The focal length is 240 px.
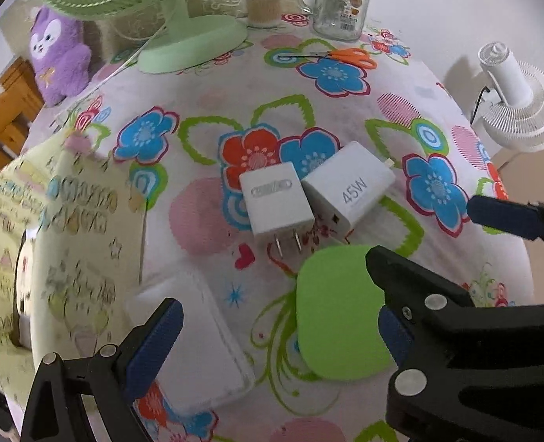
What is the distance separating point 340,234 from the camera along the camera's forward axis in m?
0.17

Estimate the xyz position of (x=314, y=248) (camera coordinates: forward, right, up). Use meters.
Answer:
(0.164, 0.029, -0.019)

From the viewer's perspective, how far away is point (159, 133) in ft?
0.69

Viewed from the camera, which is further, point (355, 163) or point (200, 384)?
point (355, 163)

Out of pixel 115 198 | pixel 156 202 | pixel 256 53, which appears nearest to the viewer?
pixel 115 198

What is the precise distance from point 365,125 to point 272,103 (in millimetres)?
92

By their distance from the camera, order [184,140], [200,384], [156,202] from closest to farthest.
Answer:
1. [200,384]
2. [156,202]
3. [184,140]

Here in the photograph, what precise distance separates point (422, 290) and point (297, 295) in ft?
0.30

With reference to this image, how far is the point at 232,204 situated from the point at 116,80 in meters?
0.31

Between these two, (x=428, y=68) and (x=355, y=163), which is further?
(x=428, y=68)

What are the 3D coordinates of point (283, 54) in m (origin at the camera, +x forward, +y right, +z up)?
(0.256, 0.013, 0.215)

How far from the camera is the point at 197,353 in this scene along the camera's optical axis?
11.3cm

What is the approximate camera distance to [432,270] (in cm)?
15.3

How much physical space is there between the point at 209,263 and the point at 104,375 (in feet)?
0.36

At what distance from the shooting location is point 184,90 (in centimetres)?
23.3

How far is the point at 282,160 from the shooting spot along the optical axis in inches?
7.51

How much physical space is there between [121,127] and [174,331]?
0.24 m

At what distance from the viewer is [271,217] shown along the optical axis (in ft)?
0.48

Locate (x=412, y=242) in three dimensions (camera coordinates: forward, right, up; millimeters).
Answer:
(162, 107, -16)

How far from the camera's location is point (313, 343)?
0.14m

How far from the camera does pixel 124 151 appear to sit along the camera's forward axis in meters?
0.20

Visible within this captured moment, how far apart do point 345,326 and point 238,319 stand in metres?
0.07

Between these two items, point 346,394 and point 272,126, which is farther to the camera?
point 272,126
